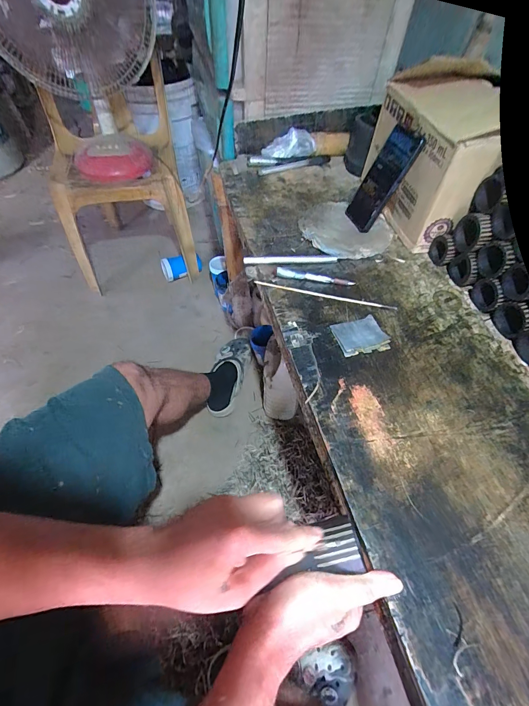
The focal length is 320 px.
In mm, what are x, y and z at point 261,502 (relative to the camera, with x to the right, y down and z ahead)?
(-3, 132, 288)

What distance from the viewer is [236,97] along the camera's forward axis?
714 millimetres

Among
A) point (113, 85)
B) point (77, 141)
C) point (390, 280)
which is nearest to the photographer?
point (390, 280)

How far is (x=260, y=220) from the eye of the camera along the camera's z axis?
636mm

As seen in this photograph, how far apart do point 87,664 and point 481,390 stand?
20.96 inches

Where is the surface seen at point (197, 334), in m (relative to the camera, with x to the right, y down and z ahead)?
(-0.241, -0.068, 1.165)

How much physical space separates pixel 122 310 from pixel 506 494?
4.069 ft

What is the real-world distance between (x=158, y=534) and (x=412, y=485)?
10.26 inches

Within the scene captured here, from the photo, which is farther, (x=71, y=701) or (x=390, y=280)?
(x=390, y=280)

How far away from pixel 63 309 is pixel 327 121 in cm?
107.0

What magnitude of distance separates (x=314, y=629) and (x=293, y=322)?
1.141 ft

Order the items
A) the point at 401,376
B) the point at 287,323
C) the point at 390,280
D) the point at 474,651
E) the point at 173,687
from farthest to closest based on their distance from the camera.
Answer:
the point at 390,280
the point at 287,323
the point at 401,376
the point at 173,687
the point at 474,651

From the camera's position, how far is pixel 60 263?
1.34 meters

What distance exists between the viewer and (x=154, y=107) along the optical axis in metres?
1.19

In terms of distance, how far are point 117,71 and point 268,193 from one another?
2.530ft

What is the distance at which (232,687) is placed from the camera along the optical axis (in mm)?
240

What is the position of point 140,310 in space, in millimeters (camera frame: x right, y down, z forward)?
(-476, -161, 1243)

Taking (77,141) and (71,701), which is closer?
(71,701)

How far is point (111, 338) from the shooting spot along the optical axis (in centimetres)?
115.8

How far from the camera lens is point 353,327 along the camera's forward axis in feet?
1.56

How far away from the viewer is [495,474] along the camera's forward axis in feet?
1.18

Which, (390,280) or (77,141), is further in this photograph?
(77,141)

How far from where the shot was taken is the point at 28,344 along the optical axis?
111.0 cm
